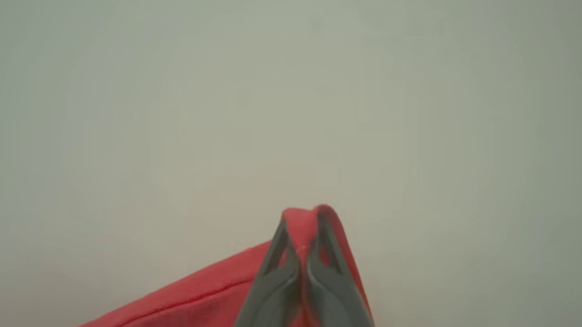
depth reading for pixel (114, 246)	44.9 centimeters
depth reading for pixel (424, 226)	30.5 centimeters
depth reading for pixel (340, 47)	32.7 centimeters
depth reading for pixel (431, 31)	29.9 centimeters
depth reading for pixel (546, 155)	26.7 centimeters
depth reading for pixel (280, 82)	35.1 centimeters
